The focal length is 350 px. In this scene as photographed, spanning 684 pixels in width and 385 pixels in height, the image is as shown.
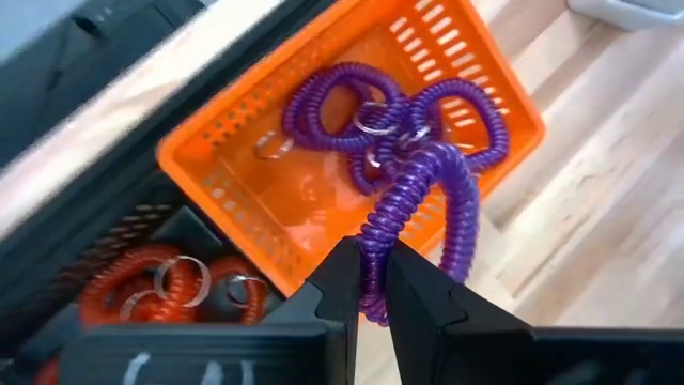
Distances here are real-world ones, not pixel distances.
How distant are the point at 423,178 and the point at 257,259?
8.6 cm

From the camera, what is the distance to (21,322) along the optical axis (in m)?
0.16

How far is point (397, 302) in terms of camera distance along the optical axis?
0.277 feet

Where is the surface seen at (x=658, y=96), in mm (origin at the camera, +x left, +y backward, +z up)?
(-250, -273, 79)

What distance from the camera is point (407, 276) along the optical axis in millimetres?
79

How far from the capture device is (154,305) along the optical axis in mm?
165

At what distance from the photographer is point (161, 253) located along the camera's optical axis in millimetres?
176

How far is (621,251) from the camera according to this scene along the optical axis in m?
0.28

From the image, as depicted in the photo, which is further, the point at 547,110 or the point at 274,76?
the point at 547,110

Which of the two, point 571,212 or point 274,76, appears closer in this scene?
point 274,76

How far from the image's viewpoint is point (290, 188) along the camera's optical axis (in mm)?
200

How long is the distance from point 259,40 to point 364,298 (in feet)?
0.46

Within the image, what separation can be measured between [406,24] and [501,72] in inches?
2.32

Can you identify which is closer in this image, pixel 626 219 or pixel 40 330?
pixel 40 330

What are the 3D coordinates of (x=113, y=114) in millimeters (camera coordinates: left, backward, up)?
(117, -174, 41)

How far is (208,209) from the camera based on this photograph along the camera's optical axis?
137 mm

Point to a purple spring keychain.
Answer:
(419, 198)

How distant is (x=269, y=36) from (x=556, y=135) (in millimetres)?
210
